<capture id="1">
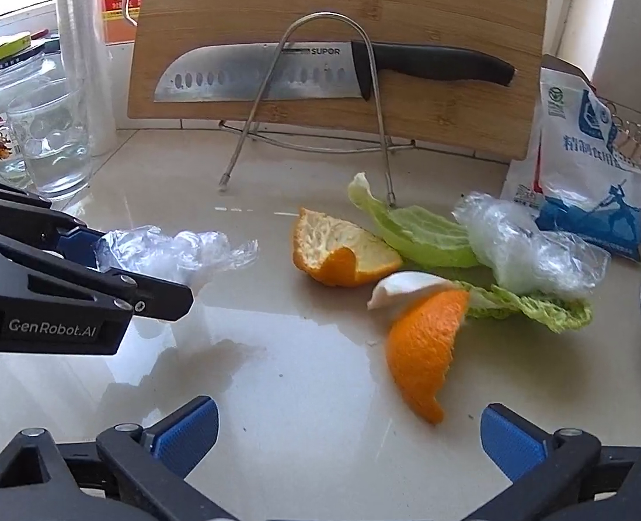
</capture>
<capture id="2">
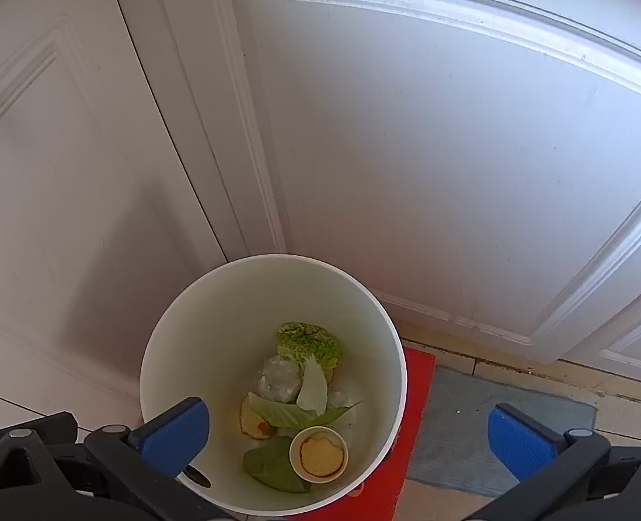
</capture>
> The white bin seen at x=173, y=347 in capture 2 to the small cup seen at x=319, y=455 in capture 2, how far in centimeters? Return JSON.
{"answer_cm": 23.5}
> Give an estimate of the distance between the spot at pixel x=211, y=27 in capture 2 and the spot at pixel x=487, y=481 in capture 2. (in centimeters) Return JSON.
{"answer_cm": 84.2}
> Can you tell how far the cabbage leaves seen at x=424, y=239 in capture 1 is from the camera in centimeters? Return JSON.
{"answer_cm": 27.5}
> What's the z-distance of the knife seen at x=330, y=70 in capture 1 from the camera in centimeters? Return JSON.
{"answer_cm": 32.5}
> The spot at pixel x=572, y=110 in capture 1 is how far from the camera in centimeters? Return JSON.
{"answer_cm": 33.8}
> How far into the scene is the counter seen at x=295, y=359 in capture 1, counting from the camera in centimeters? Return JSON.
{"answer_cm": 24.0}
